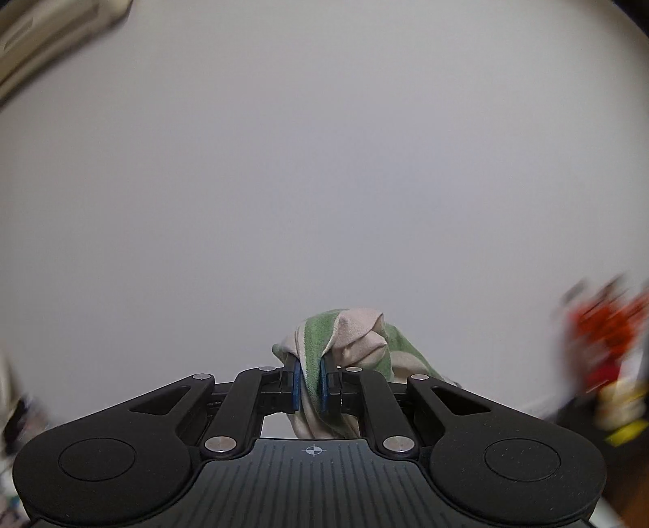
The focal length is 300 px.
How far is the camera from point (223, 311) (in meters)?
0.524

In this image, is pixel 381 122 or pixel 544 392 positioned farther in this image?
pixel 544 392

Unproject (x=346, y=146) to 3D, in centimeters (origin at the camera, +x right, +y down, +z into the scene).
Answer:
(6.0, -23.3, 48.4)

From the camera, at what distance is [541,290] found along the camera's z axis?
0.524m

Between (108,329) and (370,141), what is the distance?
2.080 ft

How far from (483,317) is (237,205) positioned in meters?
0.510

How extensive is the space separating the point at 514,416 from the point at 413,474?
3.5 centimetres

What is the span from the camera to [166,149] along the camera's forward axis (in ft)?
1.584

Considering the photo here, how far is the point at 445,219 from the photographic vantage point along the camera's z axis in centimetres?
50.1

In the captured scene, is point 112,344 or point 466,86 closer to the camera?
point 466,86

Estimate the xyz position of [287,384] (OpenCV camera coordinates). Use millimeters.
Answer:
(-8, 34, 97)

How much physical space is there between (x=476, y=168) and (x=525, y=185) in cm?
12.9

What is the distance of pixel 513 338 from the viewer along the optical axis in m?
0.539

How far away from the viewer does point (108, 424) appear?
0.184 ft

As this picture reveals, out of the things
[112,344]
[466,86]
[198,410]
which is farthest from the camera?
[112,344]

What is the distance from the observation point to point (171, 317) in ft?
1.731

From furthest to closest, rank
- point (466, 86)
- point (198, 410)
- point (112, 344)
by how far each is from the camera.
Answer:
point (112, 344) > point (466, 86) > point (198, 410)

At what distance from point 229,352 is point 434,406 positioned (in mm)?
506

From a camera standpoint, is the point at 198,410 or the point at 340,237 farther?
the point at 340,237

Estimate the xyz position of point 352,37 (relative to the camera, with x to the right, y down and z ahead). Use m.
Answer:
(0.081, -0.485, 0.454)

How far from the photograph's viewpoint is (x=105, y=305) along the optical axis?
526 millimetres

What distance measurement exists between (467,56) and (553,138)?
268 mm

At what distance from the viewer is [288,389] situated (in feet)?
0.311
